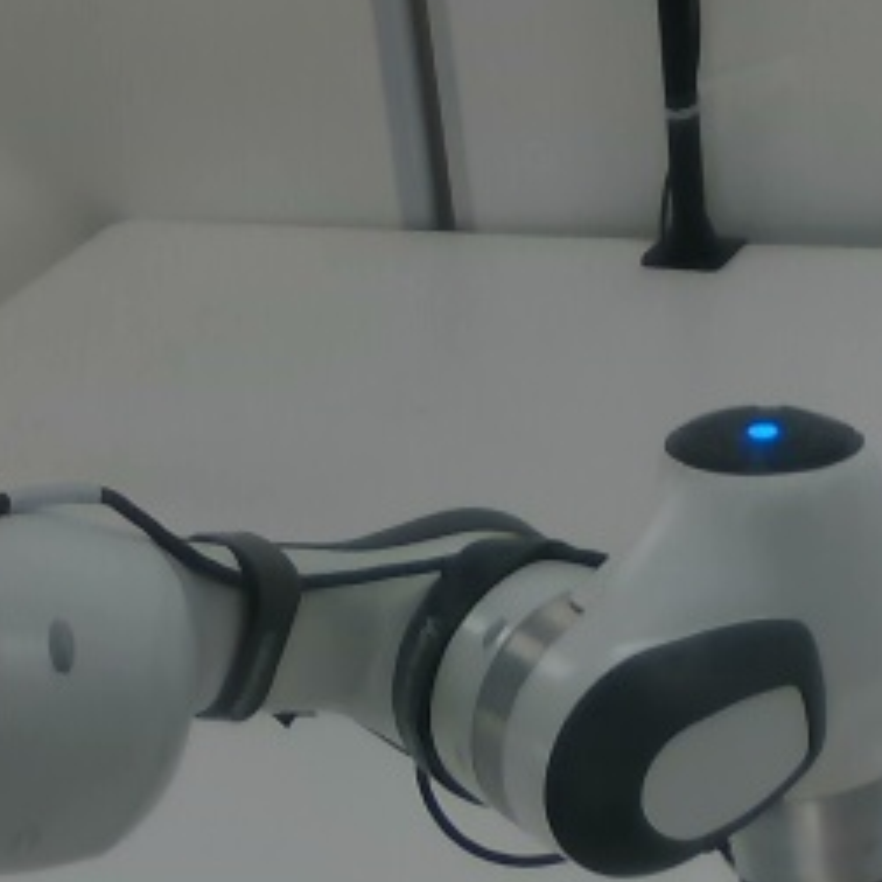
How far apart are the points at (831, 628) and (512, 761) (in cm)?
12.2
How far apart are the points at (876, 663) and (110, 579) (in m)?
0.30
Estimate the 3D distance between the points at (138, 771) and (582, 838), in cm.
18.2
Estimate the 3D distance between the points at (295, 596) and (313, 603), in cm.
0.9
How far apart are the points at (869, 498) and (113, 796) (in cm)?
29.4
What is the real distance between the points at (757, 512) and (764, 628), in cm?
3.9
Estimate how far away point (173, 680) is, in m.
0.60
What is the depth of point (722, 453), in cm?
72.5
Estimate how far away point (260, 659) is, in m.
0.75
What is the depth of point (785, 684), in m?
0.72
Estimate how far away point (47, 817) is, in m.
0.58
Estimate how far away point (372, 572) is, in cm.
77.6
